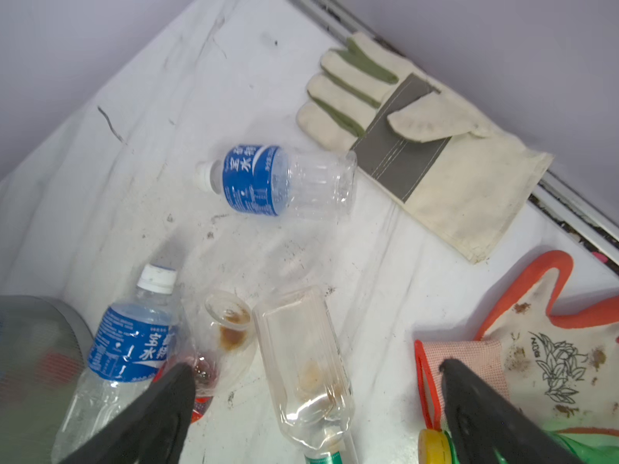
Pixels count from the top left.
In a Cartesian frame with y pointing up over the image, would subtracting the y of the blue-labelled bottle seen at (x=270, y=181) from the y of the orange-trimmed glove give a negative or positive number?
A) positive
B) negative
B

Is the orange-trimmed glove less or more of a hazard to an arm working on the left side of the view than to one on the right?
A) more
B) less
B

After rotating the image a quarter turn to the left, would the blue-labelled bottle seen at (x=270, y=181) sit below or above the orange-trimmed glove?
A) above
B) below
B

